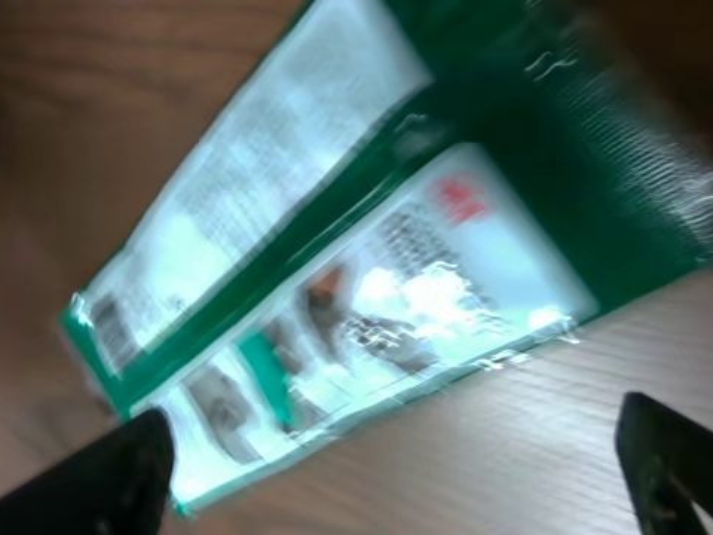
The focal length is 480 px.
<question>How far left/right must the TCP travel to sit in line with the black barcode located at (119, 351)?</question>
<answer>148 millimeters to the left or so.</answer>
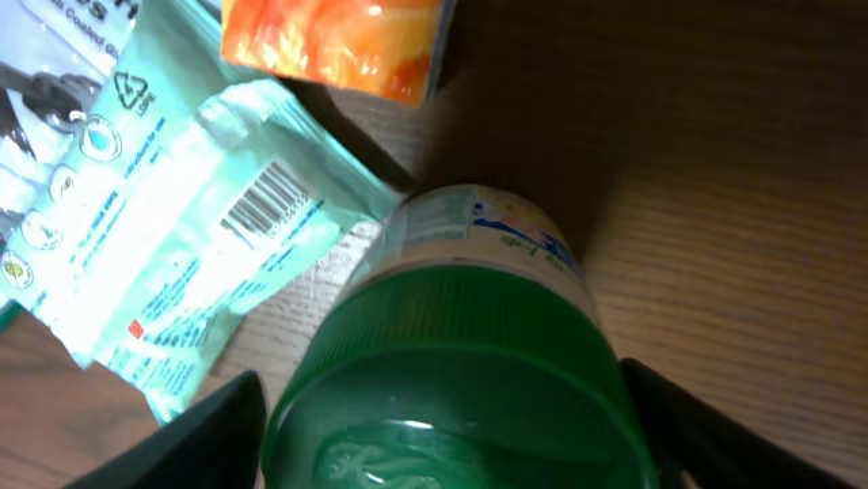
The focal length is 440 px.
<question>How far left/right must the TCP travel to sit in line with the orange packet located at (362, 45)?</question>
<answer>15 millimeters to the left or so.</answer>
